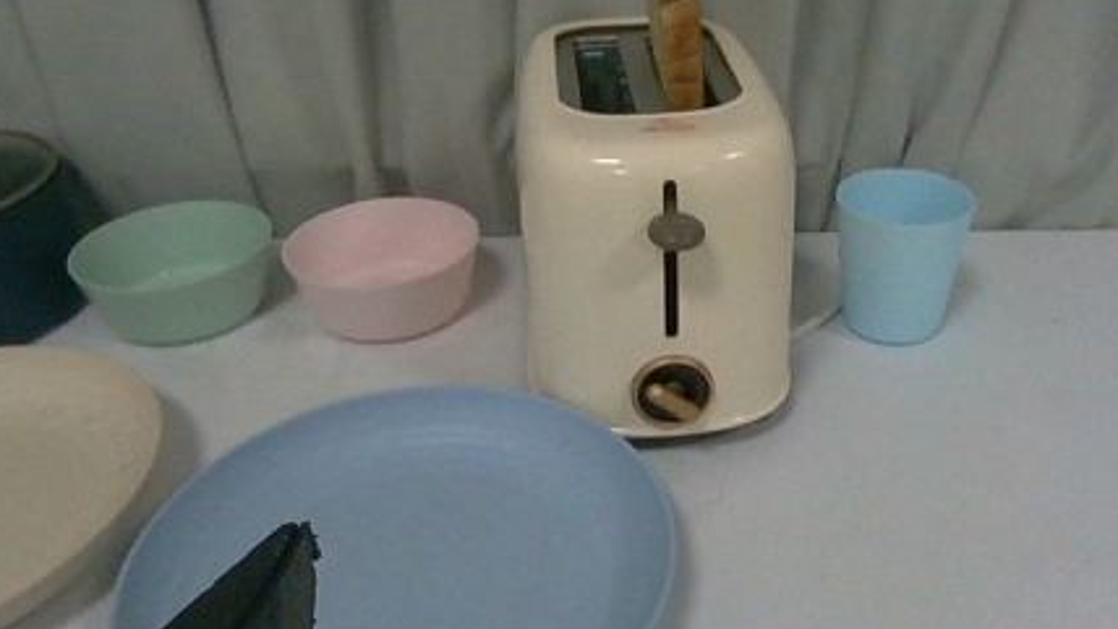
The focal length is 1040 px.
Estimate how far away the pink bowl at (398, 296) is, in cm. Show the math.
True span ≈ 11.5 cm
Edge pixels: (288, 270), (471, 270)
Span in the image = 471 - 288 = 183 px
Distance = focal length * true span / span in the image = 1040 * 11.5 / 183 = 65.4 cm
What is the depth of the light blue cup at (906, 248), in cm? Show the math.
True span ≈ 10.3 cm
Edge pixels: (906, 170), (906, 343)
Span in the image = 343 - 170 = 173 px
Distance = focal length * true span / span in the image = 1040 * 10.3 / 173 = 61.9 cm
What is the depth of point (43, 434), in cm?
53.7
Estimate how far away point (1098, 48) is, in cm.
64.5
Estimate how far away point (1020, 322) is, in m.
0.621
